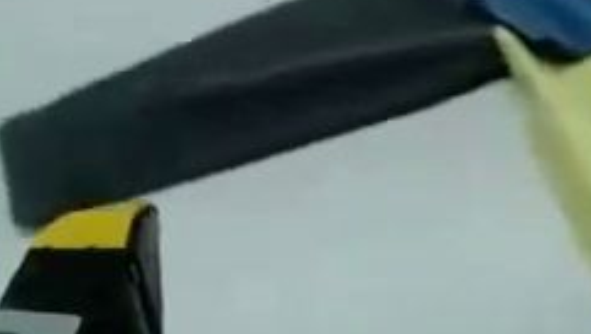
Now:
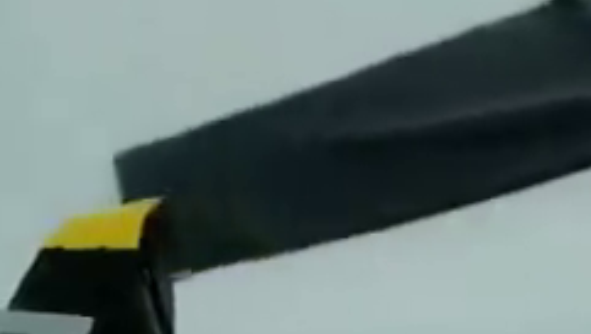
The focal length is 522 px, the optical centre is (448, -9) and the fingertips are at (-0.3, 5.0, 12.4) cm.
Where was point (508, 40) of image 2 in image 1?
out of view
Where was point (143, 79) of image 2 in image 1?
[22, 59]
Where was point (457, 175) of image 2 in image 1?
[281, 123]
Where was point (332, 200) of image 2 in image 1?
[170, 151]
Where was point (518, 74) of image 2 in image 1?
[341, 30]
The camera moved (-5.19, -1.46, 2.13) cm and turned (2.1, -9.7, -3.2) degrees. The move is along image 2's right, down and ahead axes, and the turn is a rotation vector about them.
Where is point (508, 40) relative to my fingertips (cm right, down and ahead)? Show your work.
In image 1: out of view, so can't triangulate
Depth ≈ 33.4 cm
Right of the camera = (x - centre x) × depth / focal length = (508 - 448) × 33.4 / 522 = 3.8 cm
Down from the camera = (y - centre y) × depth / focal length = (40 - (-9)) × 33.4 / 522 = 3.1 cm
Offset = (right, down, depth) - fingertips = (3.8, 3.1, 33.4) - (-0.3, 5.0, 12.4) = (4.1, -1.9, 21.0) cm
Between the fingers? no
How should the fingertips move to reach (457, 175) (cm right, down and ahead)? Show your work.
In image 1: (281, 123)
Lens distortion: too large to triangulate
Depth ≈ 24.6 cm
Right of the camera ≈ 0.4 cm
Down from the camera ≈ 9.1 cm
Offset = (right, down, depth) - fingertips = (0.4, 9.1, 24.6) - (-0.3, 5.0, 12.4) = (0.7, 4.1, 12.2) cm
Between the fingers? no
